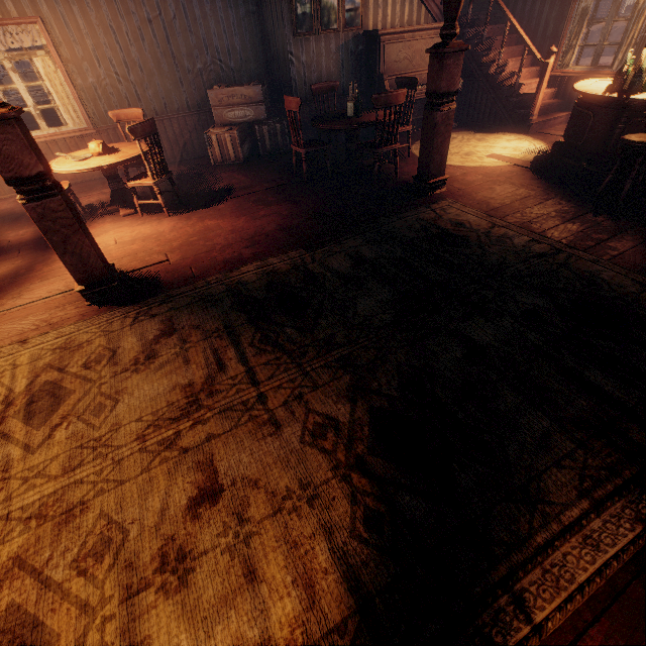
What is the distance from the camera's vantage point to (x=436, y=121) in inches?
163

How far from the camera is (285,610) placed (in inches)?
55.4

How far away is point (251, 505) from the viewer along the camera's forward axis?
5.69 ft

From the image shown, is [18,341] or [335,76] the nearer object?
[18,341]

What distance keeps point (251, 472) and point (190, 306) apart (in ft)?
5.99

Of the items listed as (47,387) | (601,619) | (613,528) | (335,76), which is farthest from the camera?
(335,76)

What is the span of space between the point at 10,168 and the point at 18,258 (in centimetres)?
238

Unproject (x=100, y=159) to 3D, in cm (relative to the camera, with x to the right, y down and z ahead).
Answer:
(-314, -230, 455)

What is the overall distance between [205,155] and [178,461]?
7461 mm

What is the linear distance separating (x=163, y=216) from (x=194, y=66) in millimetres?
3926

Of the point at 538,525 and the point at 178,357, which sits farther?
the point at 178,357

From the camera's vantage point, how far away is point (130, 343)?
9.13 feet

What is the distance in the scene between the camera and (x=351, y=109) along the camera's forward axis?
5262mm

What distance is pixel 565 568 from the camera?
1438 mm

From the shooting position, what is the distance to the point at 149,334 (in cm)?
285

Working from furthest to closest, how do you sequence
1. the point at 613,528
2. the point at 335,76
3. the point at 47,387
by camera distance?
1. the point at 335,76
2. the point at 47,387
3. the point at 613,528

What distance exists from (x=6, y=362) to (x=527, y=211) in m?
5.73

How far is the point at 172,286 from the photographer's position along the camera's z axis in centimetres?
347

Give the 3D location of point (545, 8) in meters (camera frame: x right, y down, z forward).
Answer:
(4.64, -6.56, 6.73)

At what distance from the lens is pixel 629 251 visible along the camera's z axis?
128 inches

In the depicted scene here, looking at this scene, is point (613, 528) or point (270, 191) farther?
point (270, 191)

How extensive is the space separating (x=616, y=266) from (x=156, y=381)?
418 centimetres

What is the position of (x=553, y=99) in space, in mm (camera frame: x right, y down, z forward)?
(5068, -4913, 7098)
